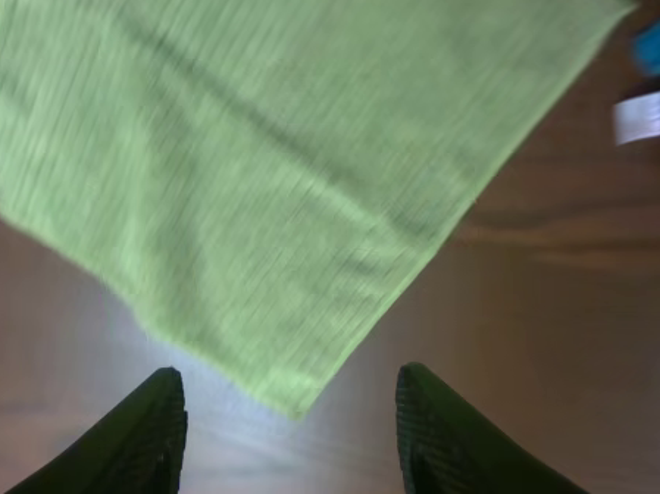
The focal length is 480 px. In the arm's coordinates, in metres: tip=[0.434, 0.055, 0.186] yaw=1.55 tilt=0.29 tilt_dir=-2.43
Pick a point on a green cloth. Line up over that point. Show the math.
Green cloth: at (246, 125)
Where the gripper would land: (349, 216)
Error right in the picture ≈ -0.062 m
Error up in the picture ≈ 0.053 m
Picture right, in the arm's axes = (cos(yaw), sin(yaw)) = (cos(1.55), sin(1.55)) = (0.021, 1.000)
Picture up, in the arm's axes = (-sin(yaw), cos(yaw)) = (-1.000, 0.021)
Move = error right * picture right + error up * picture up = -0.062 * (0.021, 1.000) + 0.053 * (-1.000, 0.021) = (-0.054, -0.061) m
Goal = tip + move = (0.434, 0.055) + (-0.054, -0.061) = (0.380, -0.006) m
Length of the move = sqrt((-0.054)^2 + (-0.061)^2) = 0.081 m
Lined up before moving (within 0.02 m)? 0.081 >= 0.02, so no
